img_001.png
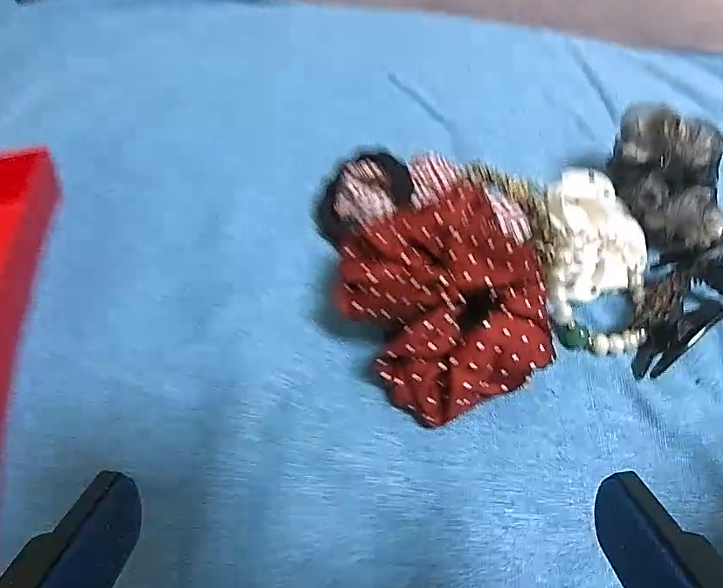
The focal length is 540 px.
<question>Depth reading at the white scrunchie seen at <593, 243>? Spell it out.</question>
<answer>Twenty-four centimetres</answer>
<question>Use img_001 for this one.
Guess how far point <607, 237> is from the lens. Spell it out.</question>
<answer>Twenty-four centimetres</answer>
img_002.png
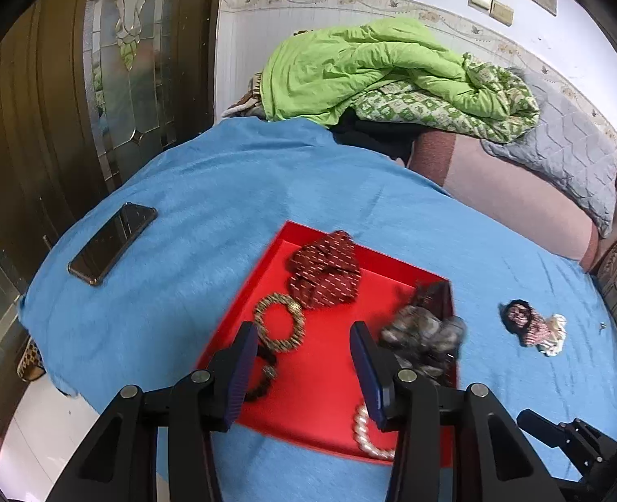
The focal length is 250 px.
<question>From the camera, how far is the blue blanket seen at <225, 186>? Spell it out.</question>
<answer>Forty-one centimetres</answer>
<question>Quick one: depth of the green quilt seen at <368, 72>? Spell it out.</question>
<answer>Fifty-five centimetres</answer>
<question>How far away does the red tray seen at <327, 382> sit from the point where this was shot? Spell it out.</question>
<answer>Twenty-one centimetres</answer>
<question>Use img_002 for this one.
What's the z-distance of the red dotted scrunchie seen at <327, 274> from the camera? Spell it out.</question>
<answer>Twenty-seven centimetres</answer>
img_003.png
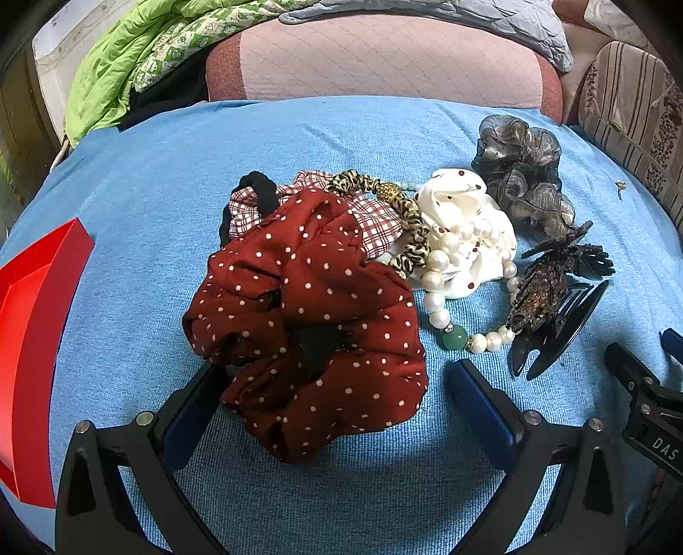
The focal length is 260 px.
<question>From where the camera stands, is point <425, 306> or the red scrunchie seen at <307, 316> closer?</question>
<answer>The red scrunchie seen at <307, 316></answer>
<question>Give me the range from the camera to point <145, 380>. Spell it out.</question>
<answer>Ten centimetres</answer>
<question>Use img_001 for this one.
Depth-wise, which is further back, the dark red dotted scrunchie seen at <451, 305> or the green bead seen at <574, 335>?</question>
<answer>The green bead</answer>
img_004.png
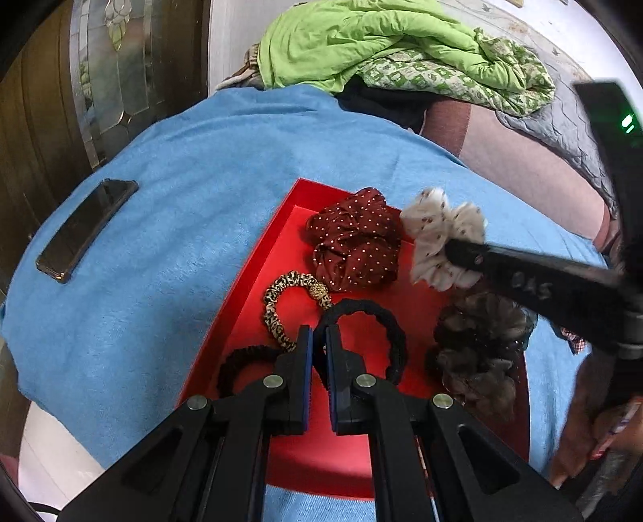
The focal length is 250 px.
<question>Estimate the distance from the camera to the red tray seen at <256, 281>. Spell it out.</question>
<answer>Eighteen centimetres</answer>
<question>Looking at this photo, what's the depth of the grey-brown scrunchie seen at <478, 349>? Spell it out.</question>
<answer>Thirteen centimetres</answer>
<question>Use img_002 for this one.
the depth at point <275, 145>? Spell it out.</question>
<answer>Fifty-five centimetres</answer>
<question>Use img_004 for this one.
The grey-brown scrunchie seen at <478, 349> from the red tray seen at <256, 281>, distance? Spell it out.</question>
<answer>Seventeen centimetres</answer>
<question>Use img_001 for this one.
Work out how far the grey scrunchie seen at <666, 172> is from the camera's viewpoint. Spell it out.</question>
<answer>Twenty-seven centimetres</answer>
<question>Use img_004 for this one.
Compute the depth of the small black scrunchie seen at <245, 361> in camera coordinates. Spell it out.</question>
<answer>Fourteen centimetres</answer>
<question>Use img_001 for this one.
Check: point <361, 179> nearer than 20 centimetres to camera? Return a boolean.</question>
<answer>False</answer>
